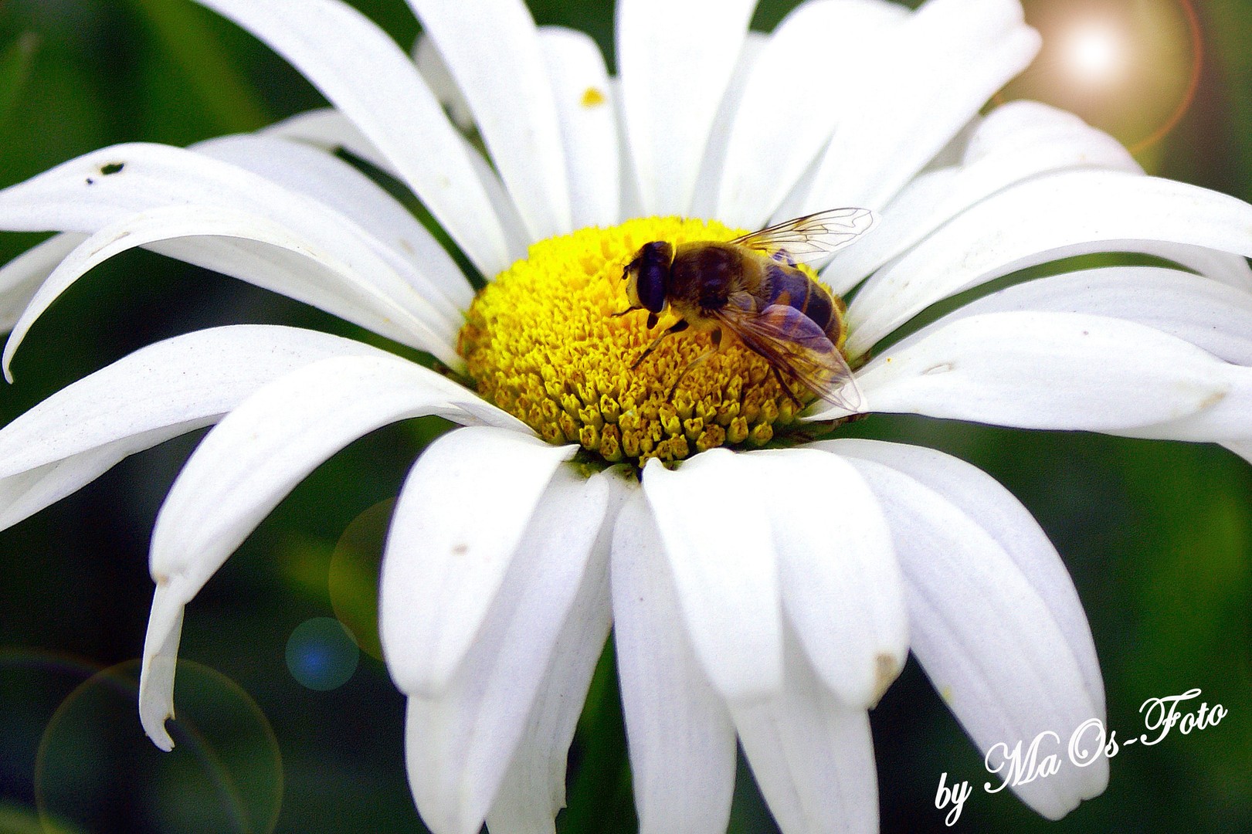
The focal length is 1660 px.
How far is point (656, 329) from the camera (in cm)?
10.8
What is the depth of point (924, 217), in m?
0.12
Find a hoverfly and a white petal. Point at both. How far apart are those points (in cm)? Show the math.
Hoverfly: pixel (756, 298), depth ≈ 10.7 cm
White petal: pixel (1048, 372), depth ≈ 8.9 cm
Gap across the image ≈ 1.5 cm
Depth gap = 10.7 − 8.9 = 1.8 cm
Straight-line distance = √(gap across the image² + depth gap²) = √(1.5² + 1.8²) = 2.3 cm
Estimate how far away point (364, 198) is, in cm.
12.1
